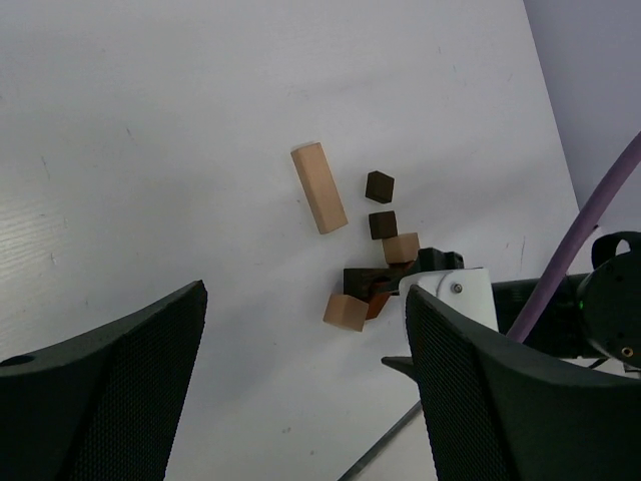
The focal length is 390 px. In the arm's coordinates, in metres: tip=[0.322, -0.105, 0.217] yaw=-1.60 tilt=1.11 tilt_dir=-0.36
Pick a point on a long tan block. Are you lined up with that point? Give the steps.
Long tan block: pixel (312, 167)
Going straight down, the gripper lands at: (173, 290)
Gap right in the image ≈ 0.123 m
Gap up in the image ≈ 0.125 m
Image right, in the arm's axes = (cos(yaw), sin(yaw)) = (cos(-1.60), sin(-1.60)) = (-0.029, -1.000)
Image up, in the arm's axes = (-sin(yaw), cos(yaw)) = (1.000, -0.029)
Move = gap right × image right + gap up × image up = 0.123 × (-0.029, -1.000) + 0.125 × (1.000, -0.029) = (0.121, -0.127) m
Target = tip + move = (0.322, -0.105) + (0.121, -0.127) = (0.443, -0.232) m
Length of the move = √(0.121² + (-0.127)²) = 0.175 m
Lined up (within 0.02 m)? 0.175 ≥ 0.02, so no
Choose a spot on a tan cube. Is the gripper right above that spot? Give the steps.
Tan cube: pixel (346, 311)
Going straight down, the gripper lands at: (173, 290)
Gap right in the image ≈ 0.161 m
Gap up in the image ≈ -0.016 m
Image right, in the arm's axes = (cos(yaw), sin(yaw)) = (cos(-1.60), sin(-1.60)) = (-0.029, -1.000)
Image up, in the arm's axes = (-sin(yaw), cos(yaw)) = (1.000, -0.029)
Move = gap right × image right + gap up × image up = 0.161 × (-0.029, -1.000) + (-0.016) × (1.000, -0.029) = (-0.021, -0.161) m
Target = tip + move = (0.322, -0.105) + (-0.021, -0.161) = (0.301, -0.266) m
Length of the move = √((-0.021)² + (-0.161)²) = 0.162 m
Lined up (within 0.02 m)? 0.162 ≥ 0.02, so no
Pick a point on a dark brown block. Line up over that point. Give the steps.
Dark brown block: pixel (379, 189)
Going straight down, the gripper lands at: (173, 290)
Gap right in the image ≈ 0.214 m
Gap up in the image ≈ 0.117 m
Image right, in the arm's axes = (cos(yaw), sin(yaw)) = (cos(-1.60), sin(-1.60)) = (-0.029, -1.000)
Image up, in the arm's axes = (-sin(yaw), cos(yaw)) = (1.000, -0.029)
Move = gap right × image right + gap up × image up = 0.214 × (-0.029, -1.000) + 0.117 × (1.000, -0.029) = (0.111, -0.217) m
Target = tip + move = (0.322, -0.105) + (0.111, -0.217) = (0.433, -0.322) m
Length of the move = √(0.111² + (-0.217)²) = 0.244 m
Lined up already (within 0.02 m)? 0.244 ≥ 0.02, so no
